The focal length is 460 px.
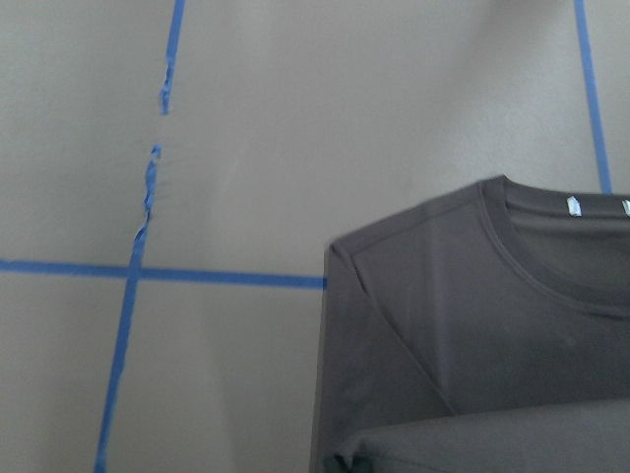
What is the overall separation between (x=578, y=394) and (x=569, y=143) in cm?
21.6

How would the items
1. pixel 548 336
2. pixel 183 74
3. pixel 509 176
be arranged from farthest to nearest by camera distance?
pixel 183 74 > pixel 509 176 > pixel 548 336

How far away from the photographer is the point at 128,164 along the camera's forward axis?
403mm

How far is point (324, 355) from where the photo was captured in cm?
35.9

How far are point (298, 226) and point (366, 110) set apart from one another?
127 mm

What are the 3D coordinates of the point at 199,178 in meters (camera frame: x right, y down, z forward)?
(-0.102, -0.053, 0.400)

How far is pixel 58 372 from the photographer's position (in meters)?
0.355

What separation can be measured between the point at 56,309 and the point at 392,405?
276mm

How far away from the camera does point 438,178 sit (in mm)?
401

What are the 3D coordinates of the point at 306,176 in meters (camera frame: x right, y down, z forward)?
(-0.008, -0.055, 0.402)

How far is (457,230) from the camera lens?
0.388 metres

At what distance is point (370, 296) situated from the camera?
37.3 centimetres

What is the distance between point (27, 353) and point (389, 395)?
285 mm

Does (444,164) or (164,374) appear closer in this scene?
(164,374)

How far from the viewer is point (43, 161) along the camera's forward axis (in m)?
0.403

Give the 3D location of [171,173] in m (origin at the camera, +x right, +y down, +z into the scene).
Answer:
(-0.126, -0.057, 0.401)

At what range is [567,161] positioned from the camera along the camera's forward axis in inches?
16.00

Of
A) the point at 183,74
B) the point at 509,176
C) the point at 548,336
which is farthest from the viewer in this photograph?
the point at 183,74

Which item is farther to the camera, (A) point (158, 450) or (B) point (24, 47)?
(B) point (24, 47)

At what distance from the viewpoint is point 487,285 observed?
14.77 inches

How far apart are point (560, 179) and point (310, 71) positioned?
0.246 m

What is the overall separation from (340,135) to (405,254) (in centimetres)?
12.3

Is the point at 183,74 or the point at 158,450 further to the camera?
the point at 183,74
